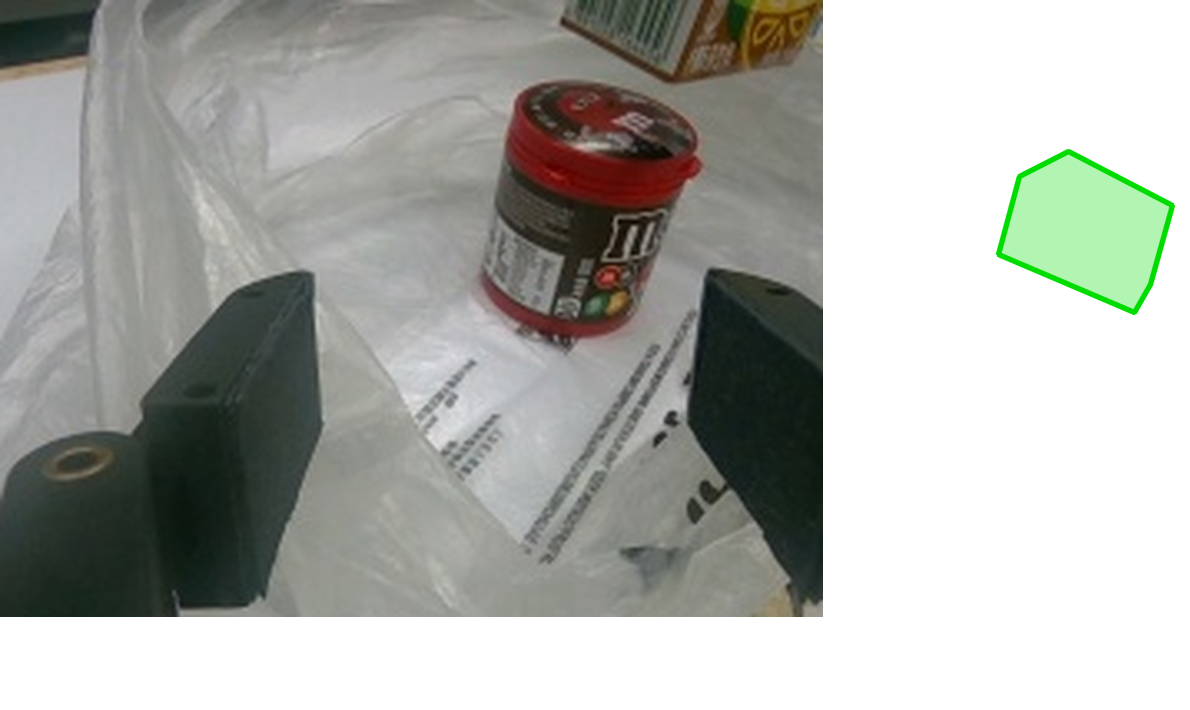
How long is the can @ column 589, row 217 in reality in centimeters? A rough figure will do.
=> 9
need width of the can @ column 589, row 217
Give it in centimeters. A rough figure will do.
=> 6
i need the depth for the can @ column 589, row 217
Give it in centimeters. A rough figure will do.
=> 24
